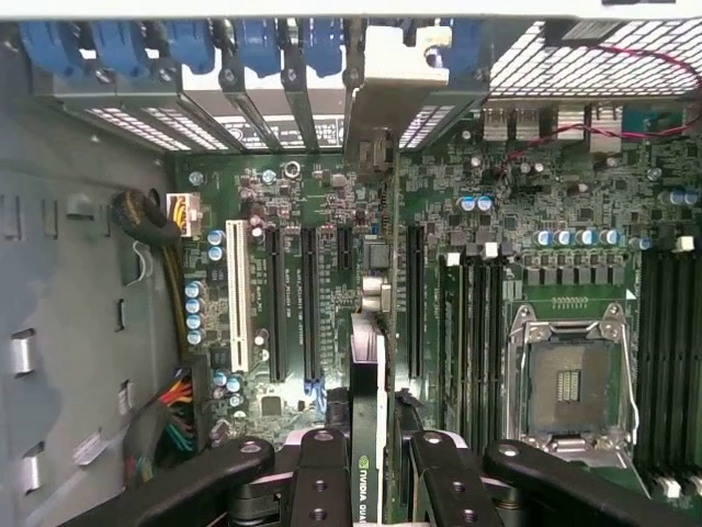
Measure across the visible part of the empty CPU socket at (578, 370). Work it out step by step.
Physical size: about 7.4 cm
Opposite edges: (509, 371), (627, 370)
Size in pixels = sqrt((627 - 509)^2 + (371 - 370)^2) = 118 px
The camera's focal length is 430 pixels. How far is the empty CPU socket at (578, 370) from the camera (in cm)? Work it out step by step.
Depth = focal length * physical size / size in pixels = 430 * 7.4 / 118 = 27.0 cm
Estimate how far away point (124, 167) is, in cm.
20.1
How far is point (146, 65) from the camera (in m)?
0.134
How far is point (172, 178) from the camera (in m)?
0.248
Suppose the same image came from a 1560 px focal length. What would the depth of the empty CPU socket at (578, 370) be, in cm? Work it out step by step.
Depth = focal length * physical size / size in pixels = 1560 * 7.4 / 118 = 97.8 cm
